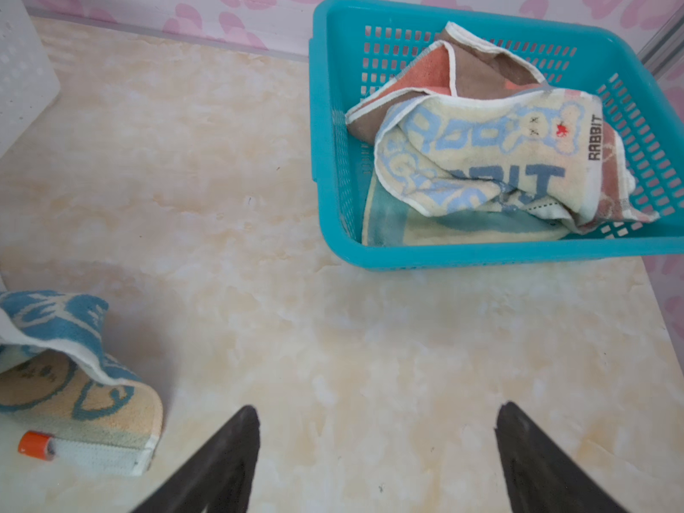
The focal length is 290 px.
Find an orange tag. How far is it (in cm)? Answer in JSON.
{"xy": [41, 451], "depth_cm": 19.1}
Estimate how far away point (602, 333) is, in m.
0.301
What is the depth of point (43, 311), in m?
0.177
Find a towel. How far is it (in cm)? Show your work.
Location: (488, 141)
Edge pixels: (379, 89), (636, 220)
Span in pixels = √((636 − 379)² + (220 − 89)²) = 288 px
Physical span ≈ 28.9 cm
Depth = focal length × physical span ÷ span in pixels = 290 × 28.9 ÷ 288 = 29.1 cm
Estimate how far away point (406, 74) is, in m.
0.323
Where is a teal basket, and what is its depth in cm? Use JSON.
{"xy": [368, 36], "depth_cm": 29.8}
